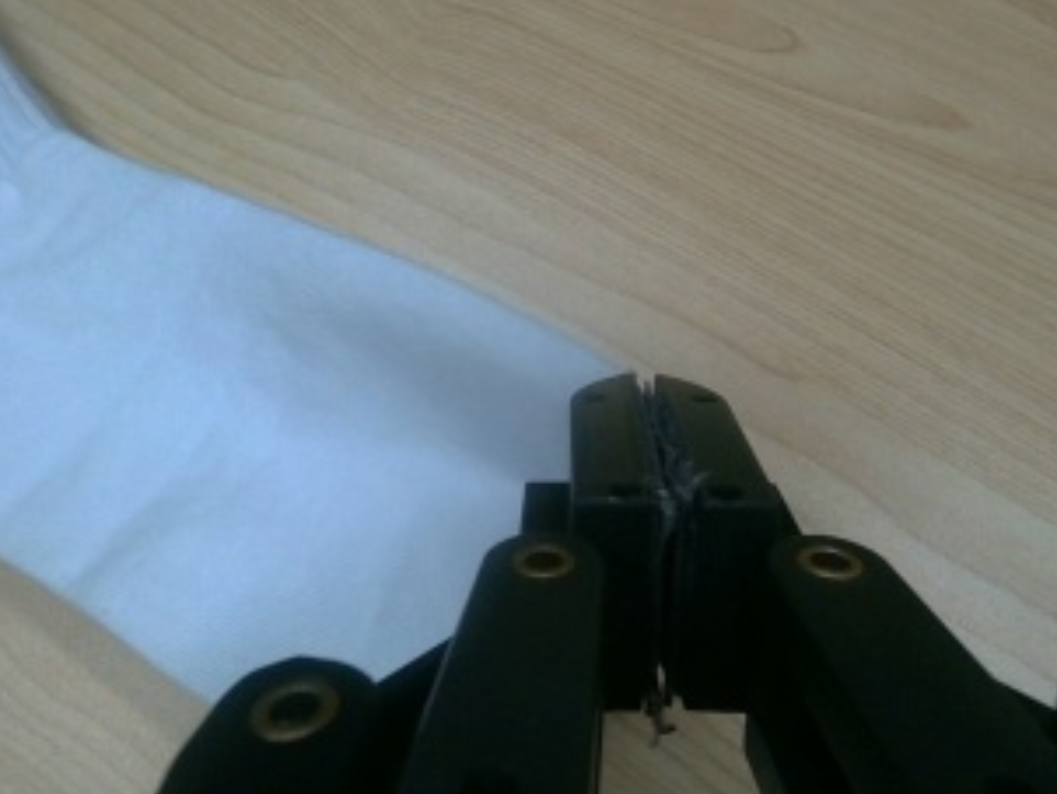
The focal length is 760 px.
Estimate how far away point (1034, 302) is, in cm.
18.3
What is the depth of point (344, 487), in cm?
15.9
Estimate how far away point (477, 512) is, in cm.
15.5
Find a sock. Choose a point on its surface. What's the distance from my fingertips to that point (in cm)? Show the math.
Where the fingertips would meet: pixel (625, 453), depth: about 11.2 cm
Sock: pixel (162, 390), depth: about 16.5 cm
Ahead = object depth - fingertip depth = 16.5 - 11.2 = 5.3 cm
Right of the fingertips: about -9.7 cm
Down from the fingertips: about -1.1 cm
Total distance = sqrt(ahead^2 + right^2 + down^2) = sqrt(5.3^2 + (-9.7)^2 + (-1.1)^2) = 11.1 cm
